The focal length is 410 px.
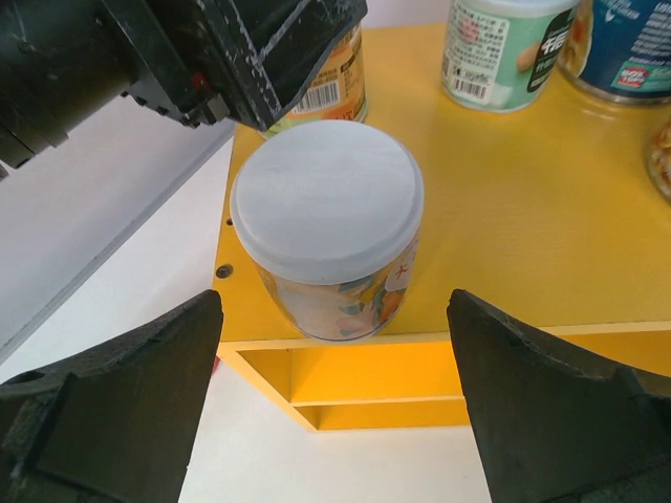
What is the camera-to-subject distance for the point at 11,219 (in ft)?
1.827

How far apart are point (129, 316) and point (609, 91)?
24.01 inches

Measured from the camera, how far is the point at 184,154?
0.763 m

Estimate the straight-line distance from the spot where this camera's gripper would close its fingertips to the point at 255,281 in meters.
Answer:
0.068

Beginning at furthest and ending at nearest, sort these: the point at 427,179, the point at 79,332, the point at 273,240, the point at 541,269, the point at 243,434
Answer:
the point at 79,332 → the point at 243,434 → the point at 427,179 → the point at 541,269 → the point at 273,240

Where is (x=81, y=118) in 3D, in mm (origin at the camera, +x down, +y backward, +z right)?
(-47, -145, -92)

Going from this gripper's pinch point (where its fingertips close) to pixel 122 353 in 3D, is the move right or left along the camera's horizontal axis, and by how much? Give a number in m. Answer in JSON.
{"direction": "left", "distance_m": 0.045}

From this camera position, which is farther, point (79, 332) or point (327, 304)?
point (79, 332)

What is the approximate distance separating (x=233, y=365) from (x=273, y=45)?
16.0 cm

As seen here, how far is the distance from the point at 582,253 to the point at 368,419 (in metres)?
0.361

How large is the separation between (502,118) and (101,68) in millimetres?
212

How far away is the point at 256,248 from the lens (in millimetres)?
130

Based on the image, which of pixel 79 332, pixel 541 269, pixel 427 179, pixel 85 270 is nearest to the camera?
pixel 541 269

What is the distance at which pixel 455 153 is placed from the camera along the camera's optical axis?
237 mm

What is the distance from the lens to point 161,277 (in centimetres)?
61.8

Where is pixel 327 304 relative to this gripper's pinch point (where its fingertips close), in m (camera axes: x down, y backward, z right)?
(0.002, 0.004, -0.002)

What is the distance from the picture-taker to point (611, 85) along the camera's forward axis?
237 mm

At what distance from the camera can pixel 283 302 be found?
0.523 ft

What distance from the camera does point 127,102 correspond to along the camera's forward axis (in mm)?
622

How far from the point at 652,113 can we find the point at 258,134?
23.7 cm

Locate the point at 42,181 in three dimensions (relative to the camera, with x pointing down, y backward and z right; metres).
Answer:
(-0.098, -0.570, -0.417)

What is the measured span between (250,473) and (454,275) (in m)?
0.404

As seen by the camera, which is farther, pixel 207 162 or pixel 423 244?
pixel 207 162

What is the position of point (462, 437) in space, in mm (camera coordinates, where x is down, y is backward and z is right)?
(218, -476, 145)

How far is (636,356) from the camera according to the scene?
32.4 cm

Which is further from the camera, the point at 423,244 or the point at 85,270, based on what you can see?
the point at 85,270

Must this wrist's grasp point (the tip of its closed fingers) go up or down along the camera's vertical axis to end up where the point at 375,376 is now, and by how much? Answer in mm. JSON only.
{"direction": "down", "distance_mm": 86}
